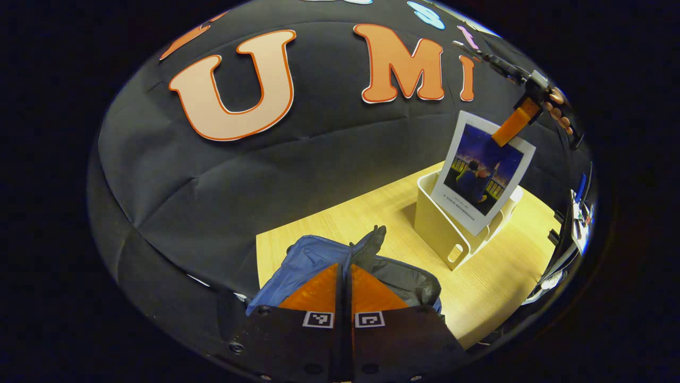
Estimate the distance between the camera and the spot at pixel x=402, y=131. Use cm. Write numbers in words. Answer: fifty-two centimetres
Quick one: depth of the spot at pixel x=204, y=155, in cm? Write numbers in words. Answer: thirty-three centimetres
How far is it from the spot at pixel x=458, y=148 over to the spot at pixel x=204, y=155, in cm? Write numbers in words. Answer: sixty centimetres
Judging by depth only, is the spot at pixel x=241, y=274 nearer to the viewer than the spot at pixel x=458, y=148? True or false? Answer: false
Straight-line distance, the spot at pixel x=369, y=205 to the spot at pixel x=432, y=135, in cm? Write numbers in words. Answer: forty-two centimetres
depth from camera for the spot at pixel x=369, y=205
Use cm. Write numbers in words. Answer: sixty-three centimetres
What depth would a depth sensor at the camera report for the spot at pixel x=432, y=135, in cm? Write numbers in words. Answer: fifty-eight centimetres
Find the distance between the spot at pixel x=282, y=244 and the camera. Use cm. Write numbers in words. Answer: fifty-five centimetres
